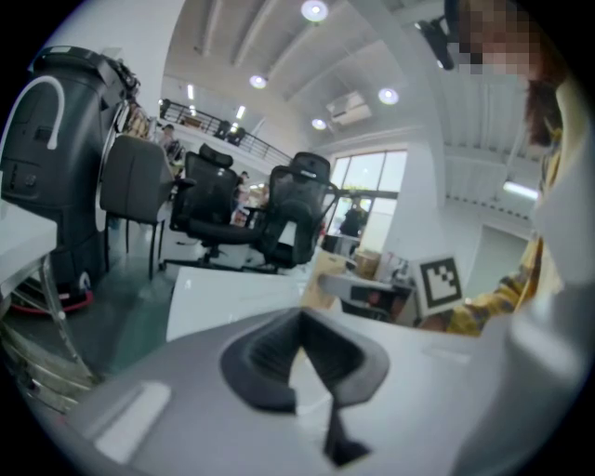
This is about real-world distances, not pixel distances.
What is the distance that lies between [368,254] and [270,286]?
3945 mm

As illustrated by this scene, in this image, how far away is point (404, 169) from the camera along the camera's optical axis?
11.118 feet

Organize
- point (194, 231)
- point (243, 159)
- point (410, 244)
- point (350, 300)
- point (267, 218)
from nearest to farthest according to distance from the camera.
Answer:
point (350, 300) < point (194, 231) < point (267, 218) < point (410, 244) < point (243, 159)

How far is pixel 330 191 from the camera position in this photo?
1029 mm

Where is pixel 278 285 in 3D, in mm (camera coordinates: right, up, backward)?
(-54, -125, -347)

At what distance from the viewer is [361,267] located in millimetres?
3349

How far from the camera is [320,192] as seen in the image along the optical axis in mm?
992

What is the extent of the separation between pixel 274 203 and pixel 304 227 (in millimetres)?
280

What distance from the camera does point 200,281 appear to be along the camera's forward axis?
0.784 ft

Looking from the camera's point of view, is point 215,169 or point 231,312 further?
point 215,169

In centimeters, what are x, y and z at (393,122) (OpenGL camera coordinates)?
(312.4, 382.3, -330.7)

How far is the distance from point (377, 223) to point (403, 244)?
1.12 meters

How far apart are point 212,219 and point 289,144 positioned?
226.15 inches

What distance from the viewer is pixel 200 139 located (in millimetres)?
3468

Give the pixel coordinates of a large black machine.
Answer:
(57, 139)

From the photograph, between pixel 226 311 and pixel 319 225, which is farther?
pixel 319 225

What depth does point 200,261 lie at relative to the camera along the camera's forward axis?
2.938 feet

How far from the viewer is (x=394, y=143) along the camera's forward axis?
11.812 feet
